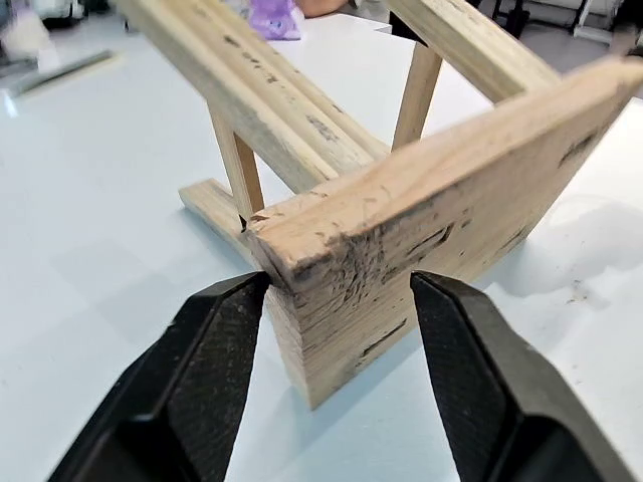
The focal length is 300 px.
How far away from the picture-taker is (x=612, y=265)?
0.25 metres

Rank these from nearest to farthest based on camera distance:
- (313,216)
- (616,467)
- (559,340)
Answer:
(616,467), (313,216), (559,340)

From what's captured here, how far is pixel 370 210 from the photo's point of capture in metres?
0.09

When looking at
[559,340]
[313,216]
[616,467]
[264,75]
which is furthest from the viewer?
[559,340]

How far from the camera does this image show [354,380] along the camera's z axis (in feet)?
0.59

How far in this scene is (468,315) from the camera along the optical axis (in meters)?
0.07

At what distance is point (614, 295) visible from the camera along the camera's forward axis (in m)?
0.23

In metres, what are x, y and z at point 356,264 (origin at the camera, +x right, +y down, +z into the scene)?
(0.009, 0.002, 0.098)

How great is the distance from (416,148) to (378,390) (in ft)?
0.44

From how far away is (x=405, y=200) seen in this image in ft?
0.31

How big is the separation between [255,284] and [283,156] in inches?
2.54

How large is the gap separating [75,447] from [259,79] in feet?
0.48

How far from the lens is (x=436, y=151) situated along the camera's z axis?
0.343 ft

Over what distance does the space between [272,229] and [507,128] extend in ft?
0.34

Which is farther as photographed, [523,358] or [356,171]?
[356,171]

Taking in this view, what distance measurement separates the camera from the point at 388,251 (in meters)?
0.11

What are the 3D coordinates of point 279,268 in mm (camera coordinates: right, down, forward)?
(-14, 3, 83)

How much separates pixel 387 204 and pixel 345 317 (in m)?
0.05

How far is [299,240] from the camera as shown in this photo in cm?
8.1

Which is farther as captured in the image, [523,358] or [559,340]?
[559,340]

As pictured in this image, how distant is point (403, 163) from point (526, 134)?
0.195 feet

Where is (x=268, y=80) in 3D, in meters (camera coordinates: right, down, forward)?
(-0.028, -0.083, 0.142)

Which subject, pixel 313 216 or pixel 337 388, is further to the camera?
pixel 337 388
